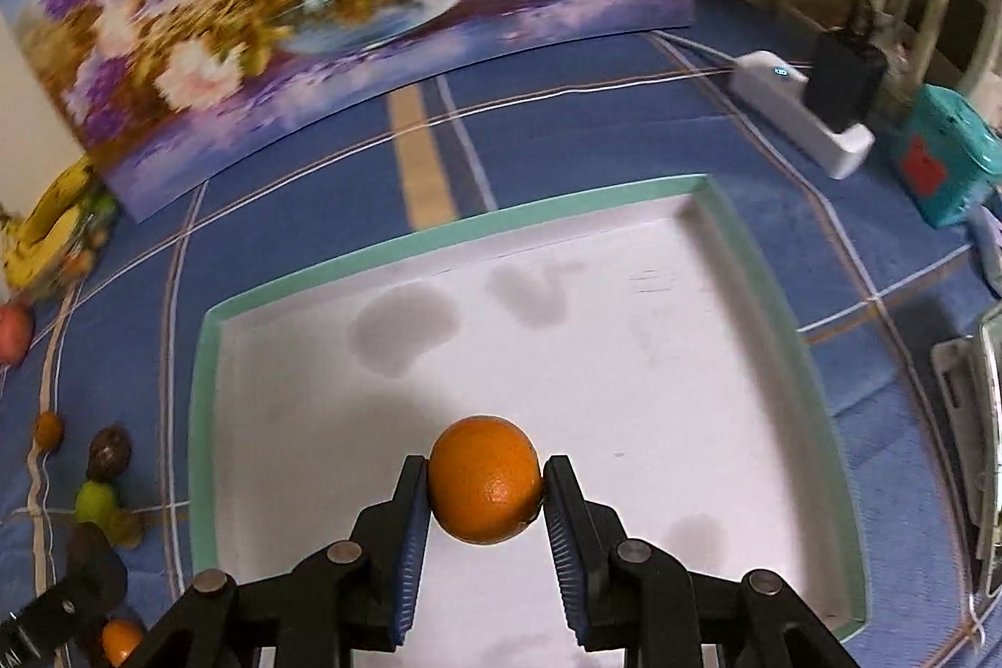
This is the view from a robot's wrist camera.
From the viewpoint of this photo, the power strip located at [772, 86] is 22 centimeters away.
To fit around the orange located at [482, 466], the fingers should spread 3 centimeters.
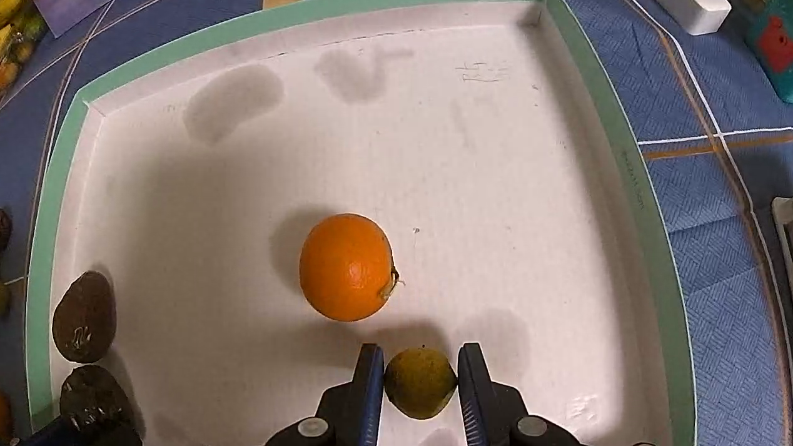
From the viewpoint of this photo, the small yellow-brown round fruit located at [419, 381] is 11 centimeters away.
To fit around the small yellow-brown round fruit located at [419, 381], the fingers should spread 2 centimeters.
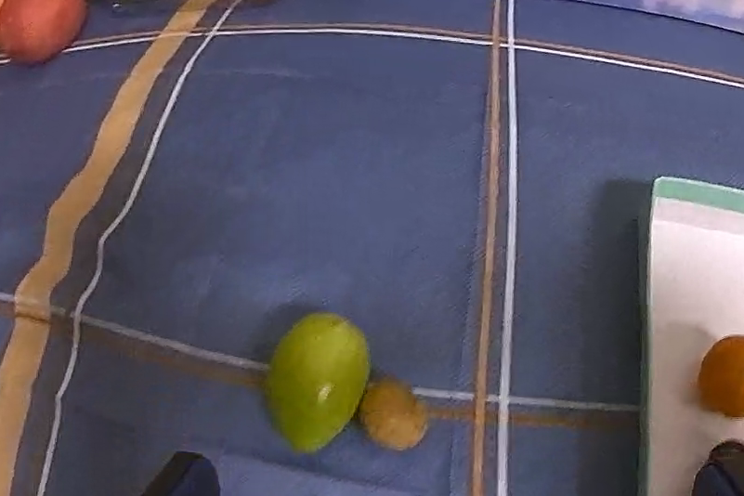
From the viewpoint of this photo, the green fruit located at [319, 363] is 20 centimeters away.
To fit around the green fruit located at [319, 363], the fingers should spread 4 centimeters.
